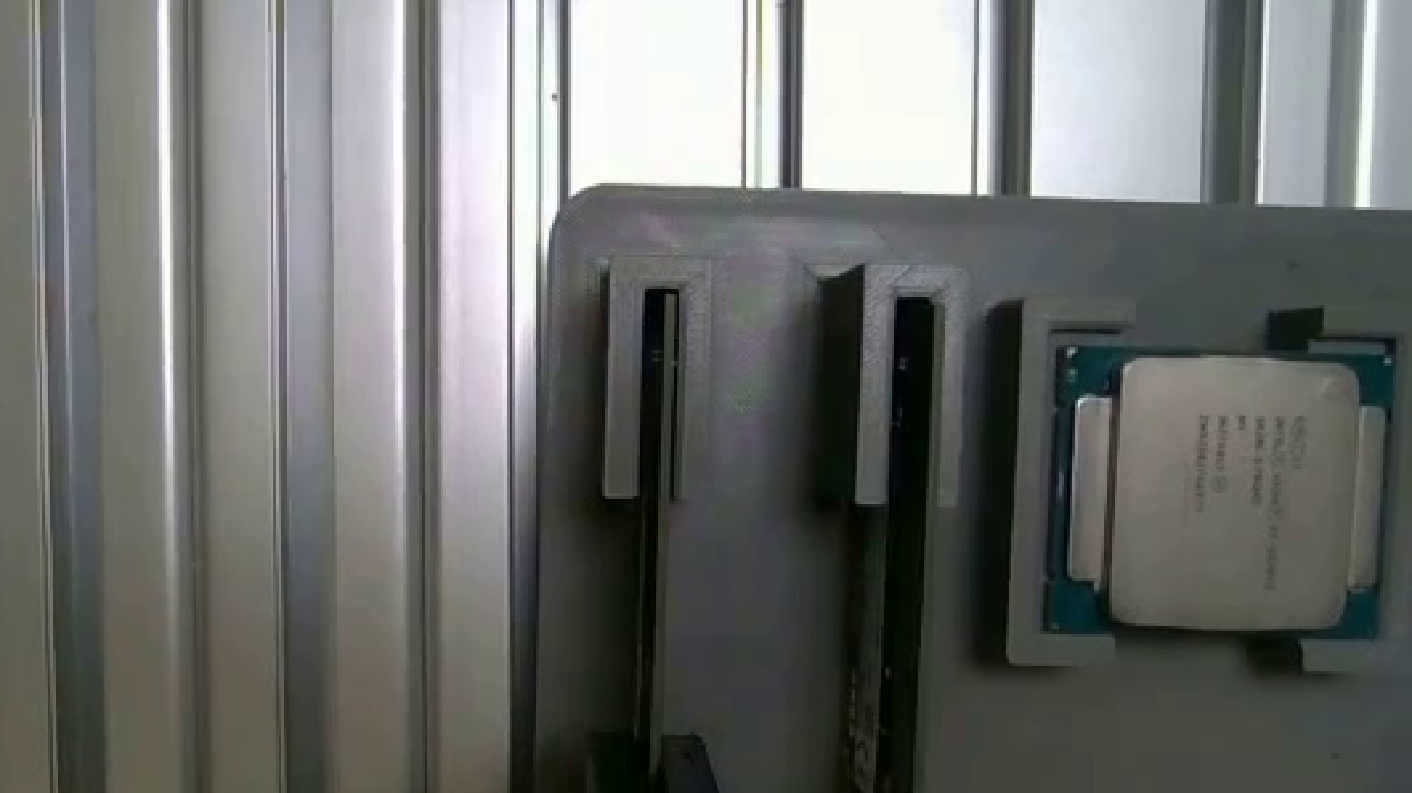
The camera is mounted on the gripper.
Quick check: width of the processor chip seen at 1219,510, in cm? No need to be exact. 5
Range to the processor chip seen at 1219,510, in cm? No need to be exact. 16
